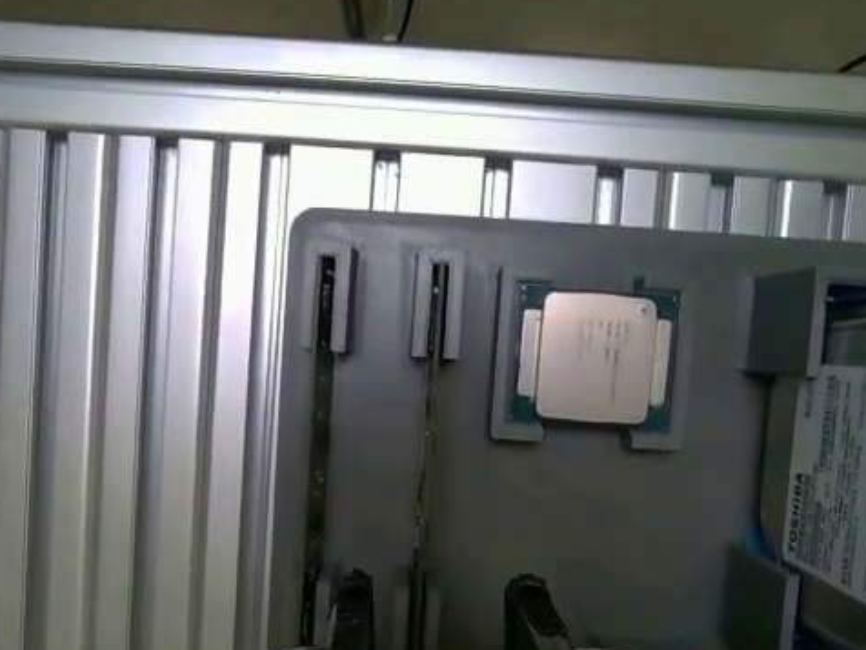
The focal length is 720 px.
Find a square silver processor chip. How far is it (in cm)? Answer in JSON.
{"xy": [597, 337], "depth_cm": 23.3}
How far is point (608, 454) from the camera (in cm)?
24.8
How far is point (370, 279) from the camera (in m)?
0.248
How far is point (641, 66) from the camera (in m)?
0.253
